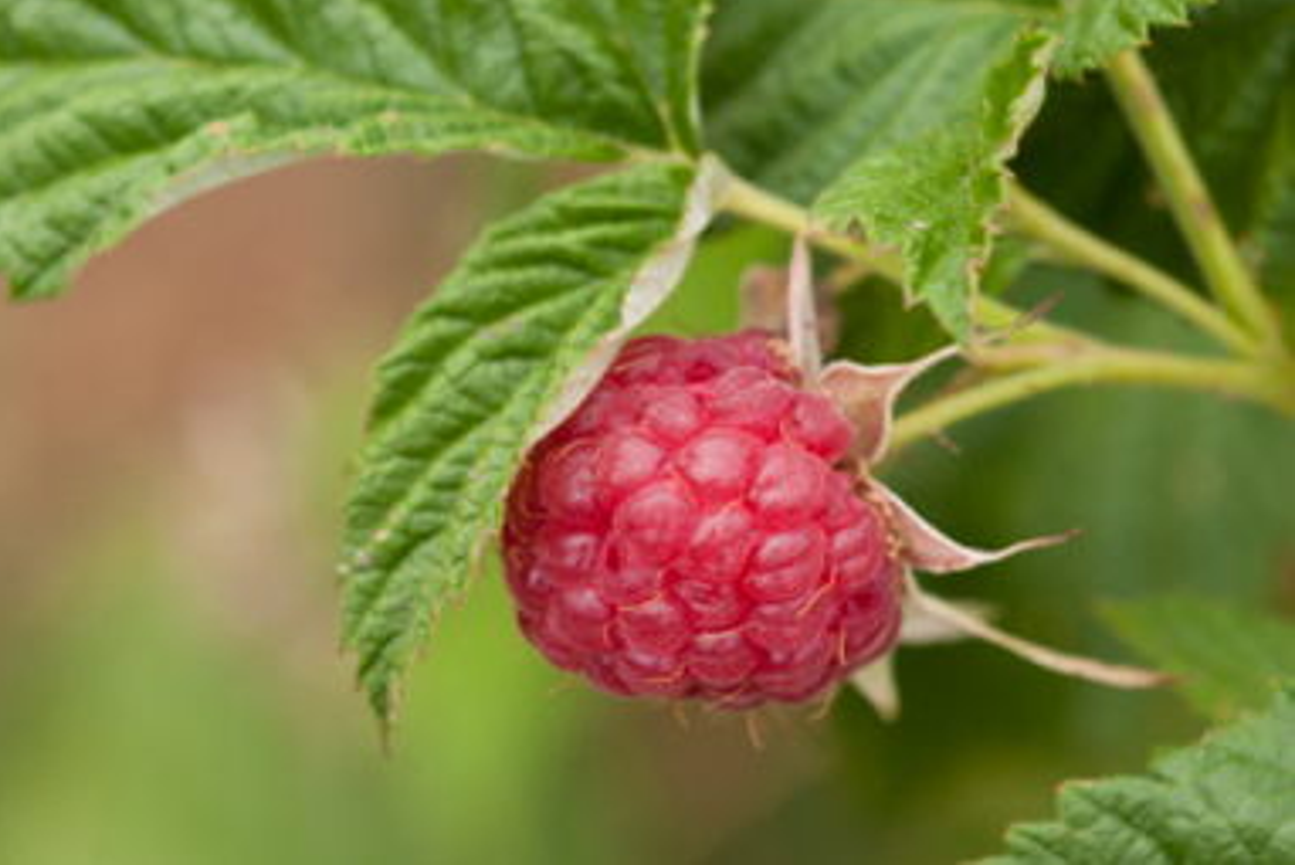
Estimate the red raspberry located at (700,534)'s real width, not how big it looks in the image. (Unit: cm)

Around 1.8 centimeters across.

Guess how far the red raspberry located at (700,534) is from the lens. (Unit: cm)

I'd estimate 12.6 centimeters.

